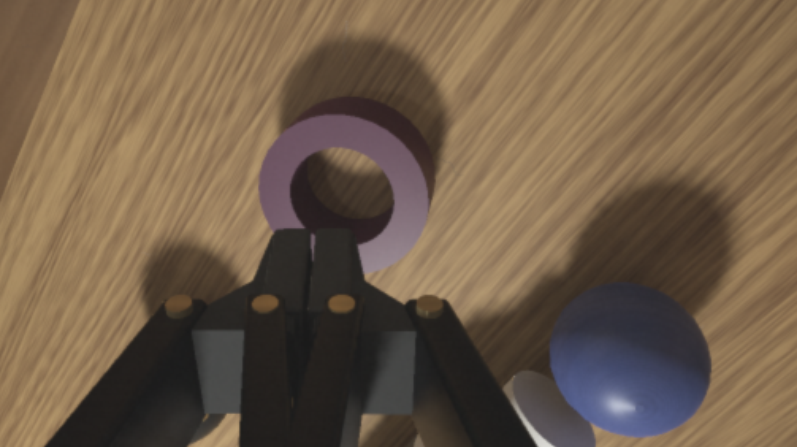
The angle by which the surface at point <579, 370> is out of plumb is 42°.
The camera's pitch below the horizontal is 62°.
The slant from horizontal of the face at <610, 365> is 36°.
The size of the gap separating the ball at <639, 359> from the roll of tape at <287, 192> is 2 inches.
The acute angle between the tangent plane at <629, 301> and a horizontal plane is 82°.
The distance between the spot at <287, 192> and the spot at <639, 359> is 4 inches.
